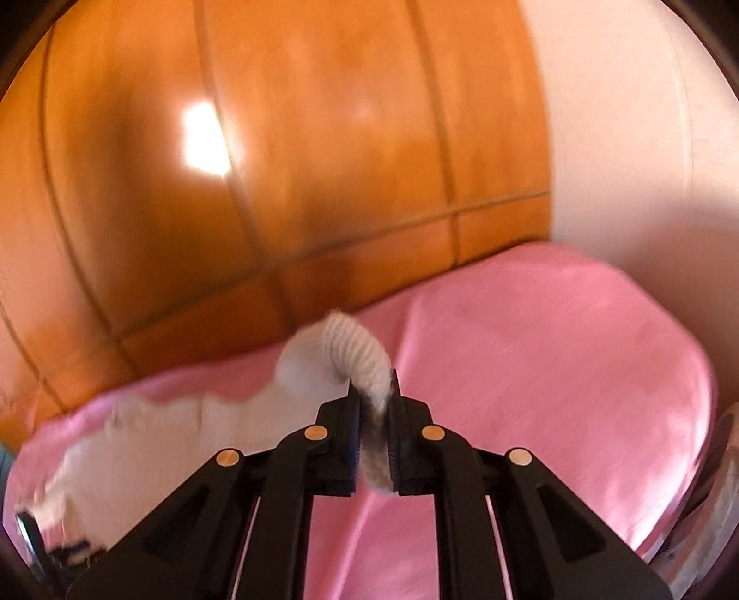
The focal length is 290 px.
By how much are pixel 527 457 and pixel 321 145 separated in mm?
510

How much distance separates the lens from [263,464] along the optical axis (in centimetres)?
6.8

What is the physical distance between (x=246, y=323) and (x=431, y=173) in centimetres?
48.4

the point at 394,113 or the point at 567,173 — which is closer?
the point at 394,113

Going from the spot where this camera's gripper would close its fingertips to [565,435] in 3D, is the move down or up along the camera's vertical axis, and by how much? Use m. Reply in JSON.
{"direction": "down", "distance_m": 0.110}

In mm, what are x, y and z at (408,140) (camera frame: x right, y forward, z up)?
(74, 475, 324)

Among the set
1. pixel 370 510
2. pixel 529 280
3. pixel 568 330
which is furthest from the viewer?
pixel 529 280

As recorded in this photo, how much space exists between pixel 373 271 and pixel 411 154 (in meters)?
0.253

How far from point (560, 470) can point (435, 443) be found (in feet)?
0.908

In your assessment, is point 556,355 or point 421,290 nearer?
point 556,355

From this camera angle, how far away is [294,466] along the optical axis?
63mm

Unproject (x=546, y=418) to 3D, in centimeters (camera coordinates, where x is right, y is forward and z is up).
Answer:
(20.9, 27.3, -13.0)

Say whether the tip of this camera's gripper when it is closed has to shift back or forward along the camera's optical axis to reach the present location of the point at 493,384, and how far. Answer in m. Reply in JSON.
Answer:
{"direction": "forward", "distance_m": 0.206}

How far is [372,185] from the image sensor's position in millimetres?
501

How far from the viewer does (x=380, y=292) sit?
2.024 feet

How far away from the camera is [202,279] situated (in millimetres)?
471

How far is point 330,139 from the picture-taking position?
0.433 m

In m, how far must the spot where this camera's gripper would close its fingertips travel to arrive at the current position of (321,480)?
0.066

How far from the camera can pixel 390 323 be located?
507 mm

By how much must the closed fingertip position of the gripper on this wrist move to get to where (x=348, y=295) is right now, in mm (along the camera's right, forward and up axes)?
(-46, 465, 66)

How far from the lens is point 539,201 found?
0.651m

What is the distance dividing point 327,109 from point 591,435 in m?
0.620

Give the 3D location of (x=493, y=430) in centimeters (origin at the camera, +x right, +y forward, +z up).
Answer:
(14.3, 28.5, -13.9)

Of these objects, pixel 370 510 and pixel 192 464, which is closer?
pixel 370 510

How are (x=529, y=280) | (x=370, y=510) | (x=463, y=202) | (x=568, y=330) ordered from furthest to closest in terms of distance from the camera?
(x=463, y=202), (x=529, y=280), (x=568, y=330), (x=370, y=510)

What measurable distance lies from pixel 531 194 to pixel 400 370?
0.605 metres

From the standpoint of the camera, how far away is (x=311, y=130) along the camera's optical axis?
414mm
